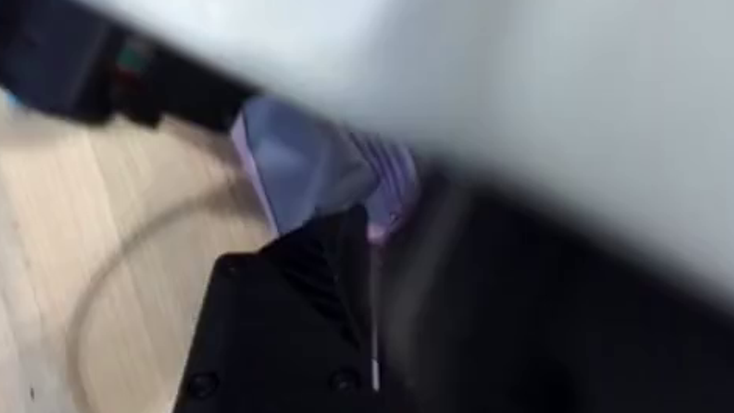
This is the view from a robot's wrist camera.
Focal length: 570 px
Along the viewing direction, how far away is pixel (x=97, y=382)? Its depth is about 30.6 cm.
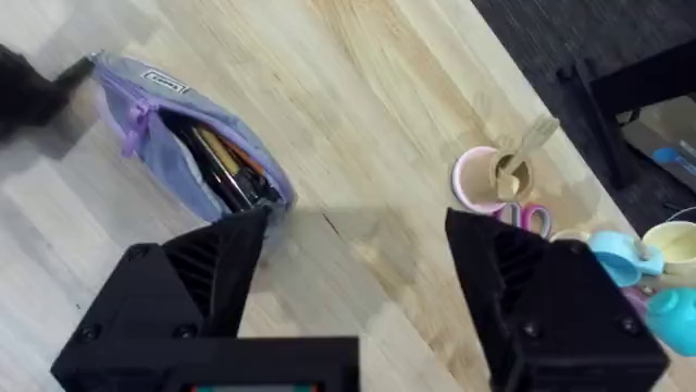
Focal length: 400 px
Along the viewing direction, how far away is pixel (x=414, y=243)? Its depth is about 47.0 cm.
